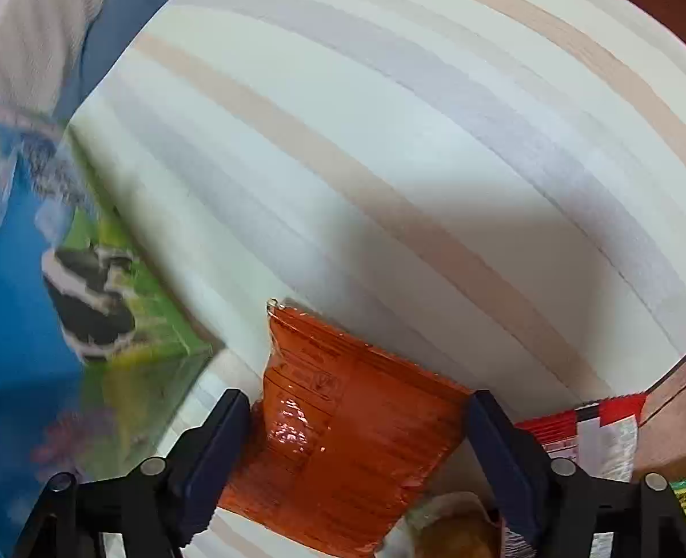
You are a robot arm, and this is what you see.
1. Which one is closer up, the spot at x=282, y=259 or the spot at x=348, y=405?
The spot at x=348, y=405.
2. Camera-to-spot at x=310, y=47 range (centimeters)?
12.8 centimetres.
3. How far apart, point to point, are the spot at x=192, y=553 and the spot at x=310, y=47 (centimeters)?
29.3 centimetres.
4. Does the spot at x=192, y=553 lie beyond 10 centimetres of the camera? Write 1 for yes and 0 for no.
1
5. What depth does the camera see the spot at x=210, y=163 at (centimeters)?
14.6 centimetres.
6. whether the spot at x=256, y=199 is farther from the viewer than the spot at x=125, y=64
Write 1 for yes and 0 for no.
0
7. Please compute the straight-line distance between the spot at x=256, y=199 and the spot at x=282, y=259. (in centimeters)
2.7 centimetres.
